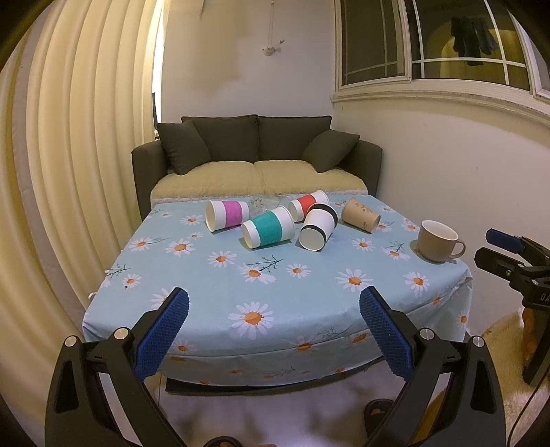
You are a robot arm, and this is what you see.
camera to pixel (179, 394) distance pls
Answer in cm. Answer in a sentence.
In camera coordinates, pixel (179, 394) has a depth of 43.9 centimetres.
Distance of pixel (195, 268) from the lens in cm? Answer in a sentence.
The distance between the lens and pixel (195, 268) is 35.8 centimetres.
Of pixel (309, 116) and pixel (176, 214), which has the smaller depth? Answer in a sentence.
Of pixel (309, 116) and pixel (176, 214), the one in front from the camera's view is pixel (176, 214).
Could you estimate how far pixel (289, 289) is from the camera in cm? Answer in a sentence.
From the look of it, pixel (289, 289) is 32.5 centimetres from the camera.
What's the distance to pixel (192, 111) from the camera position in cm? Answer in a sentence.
The camera depth at pixel (192, 111) is 134.0 centimetres.
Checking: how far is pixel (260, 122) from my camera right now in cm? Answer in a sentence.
The camera is separated from pixel (260, 122) by 136.3 centimetres.
